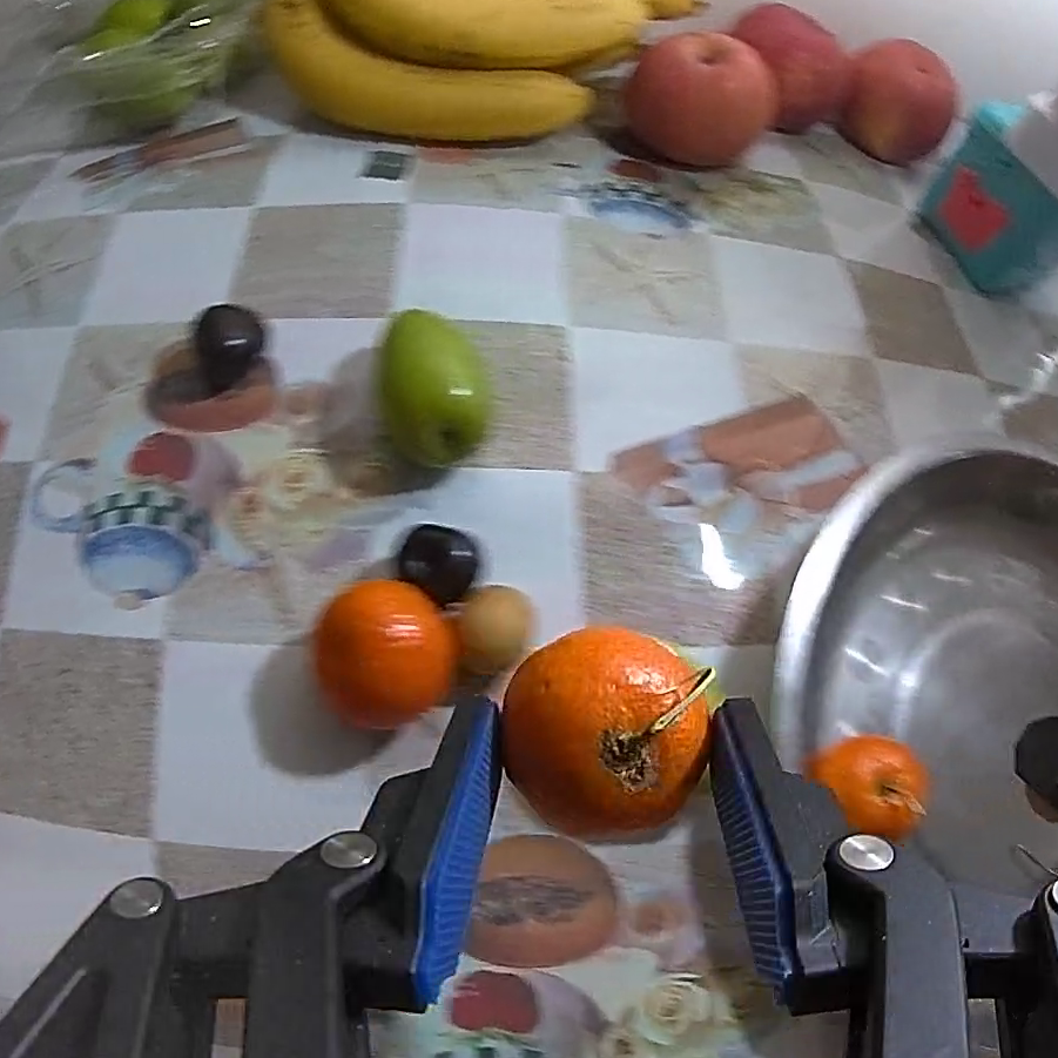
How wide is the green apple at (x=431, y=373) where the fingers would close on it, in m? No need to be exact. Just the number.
0.04
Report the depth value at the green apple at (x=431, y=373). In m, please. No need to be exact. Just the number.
0.21
